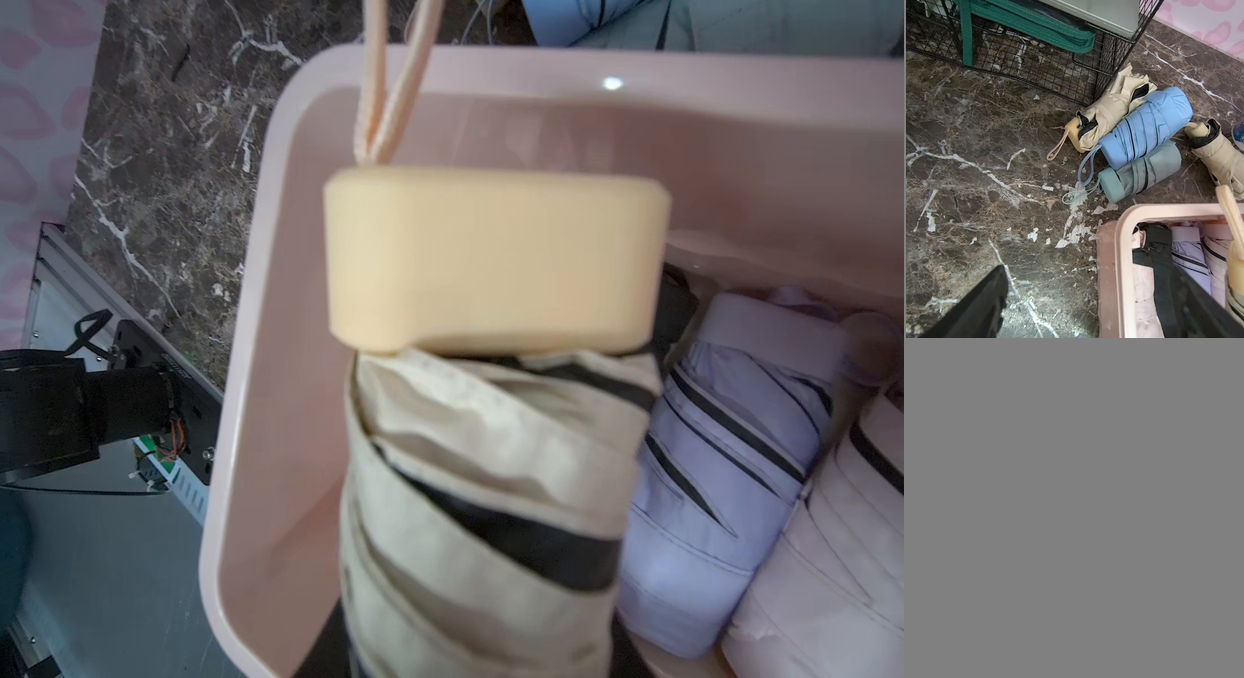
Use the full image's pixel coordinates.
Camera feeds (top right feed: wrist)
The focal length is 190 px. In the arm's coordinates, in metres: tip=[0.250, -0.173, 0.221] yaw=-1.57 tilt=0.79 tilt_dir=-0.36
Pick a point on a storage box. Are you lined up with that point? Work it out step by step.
Storage box: pixel (1204, 208)
Spot straight below the gripper: (1041, 239)
Offset right in the picture ≈ 0.153 m
Offset up in the picture ≈ 0.037 m
Picture right, in the arm's axes = (cos(yaw), sin(yaw)) = (cos(-1.57), sin(-1.57)) = (0.001, -1.000)
Picture up, in the arm's axes = (-sin(yaw), cos(yaw)) = (1.000, 0.001)
Move = offset right · picture right + offset up · picture up = 0.153 · (0.001, -1.000) + 0.037 · (1.000, 0.001) = (0.037, -0.153) m
Goal = tip + move = (0.250, -0.173) + (0.037, -0.153) = (0.287, -0.326) m
Length of the move = √(0.037² + (-0.153)²) = 0.157 m
Lined up (within 0.02 m)? 0.157 ≥ 0.02, so no
